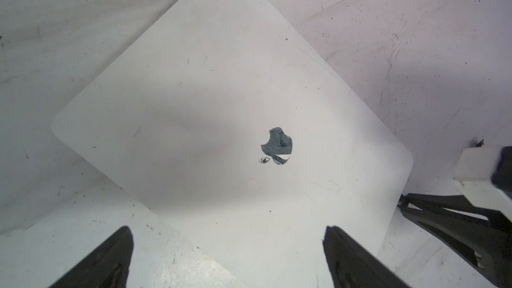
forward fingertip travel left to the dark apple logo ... 9.4 cm.
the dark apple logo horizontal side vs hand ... Right.
